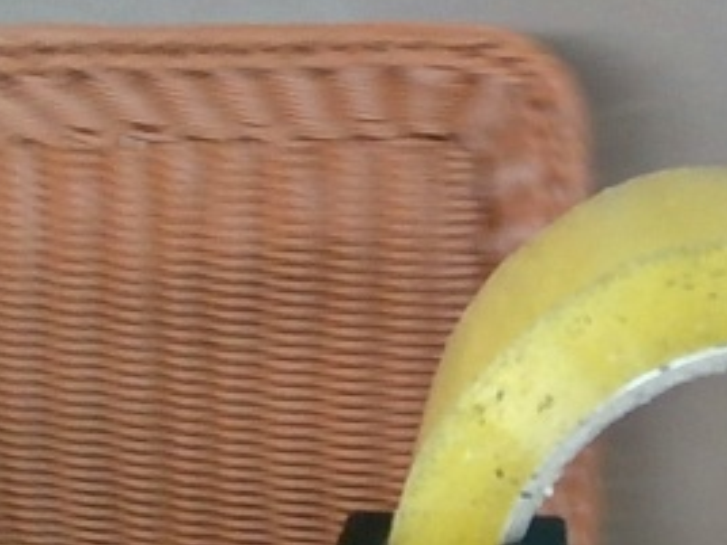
### Point to the basket, then give the depth in centimetres.
(128, 345), 43.5 centimetres

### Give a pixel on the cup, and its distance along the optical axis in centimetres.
Not visible

